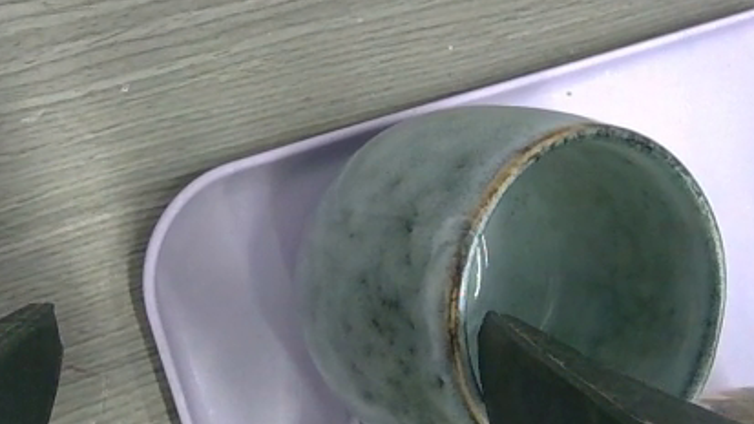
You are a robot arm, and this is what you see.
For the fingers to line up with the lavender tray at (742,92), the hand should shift 19 centimetres to the right.
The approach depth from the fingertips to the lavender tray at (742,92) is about 15 centimetres.
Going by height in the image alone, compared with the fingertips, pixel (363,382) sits lower.
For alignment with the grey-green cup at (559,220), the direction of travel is right.
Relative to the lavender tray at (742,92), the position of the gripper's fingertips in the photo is lower.
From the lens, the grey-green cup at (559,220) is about 21 centimetres away.
